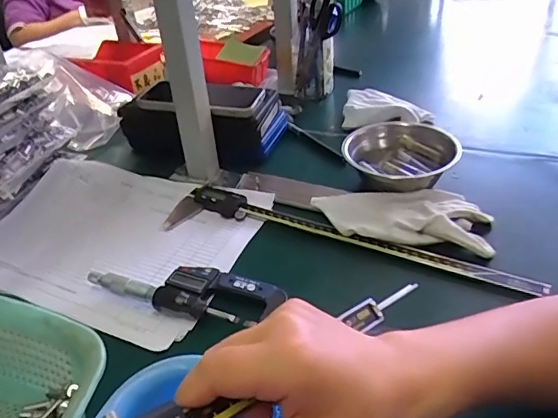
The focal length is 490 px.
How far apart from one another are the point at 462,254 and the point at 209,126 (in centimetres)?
31.4

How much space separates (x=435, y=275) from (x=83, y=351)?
305mm

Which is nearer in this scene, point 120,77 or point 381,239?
point 381,239

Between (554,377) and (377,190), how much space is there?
278mm

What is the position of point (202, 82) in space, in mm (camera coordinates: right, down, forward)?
(-85, -142, 547)

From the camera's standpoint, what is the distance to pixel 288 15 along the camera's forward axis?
0.724 m

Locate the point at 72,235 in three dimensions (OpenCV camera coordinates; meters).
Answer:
(-0.229, 0.029, 0.540)

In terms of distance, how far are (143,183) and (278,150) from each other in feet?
0.588

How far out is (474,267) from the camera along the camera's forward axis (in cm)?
44.9

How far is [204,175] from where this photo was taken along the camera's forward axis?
60.6 cm

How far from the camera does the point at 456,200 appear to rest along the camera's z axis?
0.518 m

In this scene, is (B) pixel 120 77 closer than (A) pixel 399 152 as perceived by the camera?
No

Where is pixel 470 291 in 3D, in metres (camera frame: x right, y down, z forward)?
(0.173, 0.074, 0.444)

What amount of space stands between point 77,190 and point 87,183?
0.016 m

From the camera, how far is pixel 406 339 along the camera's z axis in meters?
0.277

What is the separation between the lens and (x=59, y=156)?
64.6cm

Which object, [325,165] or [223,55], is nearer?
[325,165]

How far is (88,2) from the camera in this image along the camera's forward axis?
80.7 cm

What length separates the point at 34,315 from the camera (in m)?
0.344

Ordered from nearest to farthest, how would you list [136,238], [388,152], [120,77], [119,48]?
[136,238] → [388,152] → [120,77] → [119,48]

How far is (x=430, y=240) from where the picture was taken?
0.477 metres

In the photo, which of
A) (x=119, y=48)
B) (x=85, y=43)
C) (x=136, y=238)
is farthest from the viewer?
(x=85, y=43)
